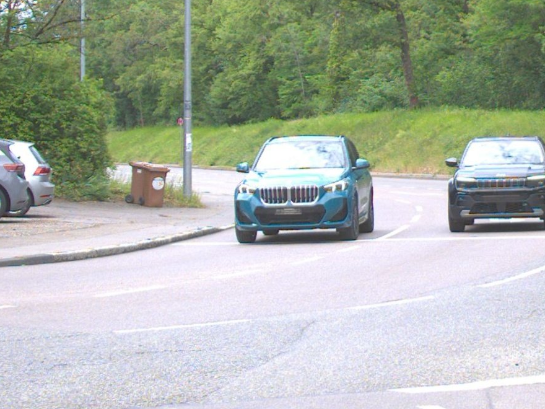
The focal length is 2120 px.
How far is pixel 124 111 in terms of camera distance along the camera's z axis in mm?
48411

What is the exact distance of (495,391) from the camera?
1245 centimetres

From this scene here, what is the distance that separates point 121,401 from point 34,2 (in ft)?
115

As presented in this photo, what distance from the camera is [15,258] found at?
87.7 ft

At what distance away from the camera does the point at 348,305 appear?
19260mm

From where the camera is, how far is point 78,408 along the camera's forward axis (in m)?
11.8

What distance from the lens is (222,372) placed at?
13546 mm

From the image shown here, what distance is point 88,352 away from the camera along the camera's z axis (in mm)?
14882

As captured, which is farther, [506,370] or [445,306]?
[445,306]

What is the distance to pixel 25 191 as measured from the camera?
1441 inches

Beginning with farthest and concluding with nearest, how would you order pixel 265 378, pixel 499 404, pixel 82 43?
pixel 82 43 → pixel 265 378 → pixel 499 404

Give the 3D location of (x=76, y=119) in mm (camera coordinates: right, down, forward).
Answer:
(-4330, -1871, 47288)

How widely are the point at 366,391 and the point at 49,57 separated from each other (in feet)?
116

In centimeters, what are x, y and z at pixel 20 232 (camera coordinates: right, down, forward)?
(-388, 42, 3312)

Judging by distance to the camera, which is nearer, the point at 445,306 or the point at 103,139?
the point at 445,306

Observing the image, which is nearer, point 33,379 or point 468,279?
point 33,379

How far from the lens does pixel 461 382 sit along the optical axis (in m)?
12.7

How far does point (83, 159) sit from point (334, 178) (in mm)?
16284

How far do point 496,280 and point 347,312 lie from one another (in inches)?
176

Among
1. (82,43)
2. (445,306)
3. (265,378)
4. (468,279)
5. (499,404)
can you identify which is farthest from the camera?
(82,43)

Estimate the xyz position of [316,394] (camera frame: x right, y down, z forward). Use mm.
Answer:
(253, 1085, 12238)

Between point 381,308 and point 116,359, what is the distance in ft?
15.7

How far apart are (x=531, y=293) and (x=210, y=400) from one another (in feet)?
29.7
